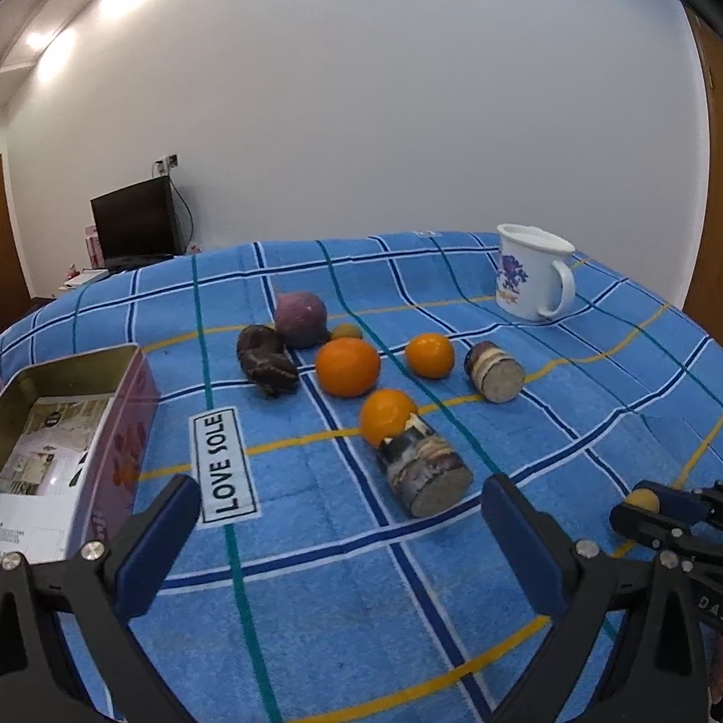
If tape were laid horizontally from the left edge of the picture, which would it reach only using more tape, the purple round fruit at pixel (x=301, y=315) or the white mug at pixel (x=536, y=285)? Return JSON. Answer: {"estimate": "the white mug"}
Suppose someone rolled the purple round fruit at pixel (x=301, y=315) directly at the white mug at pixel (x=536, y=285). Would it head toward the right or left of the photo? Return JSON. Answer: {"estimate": "right"}
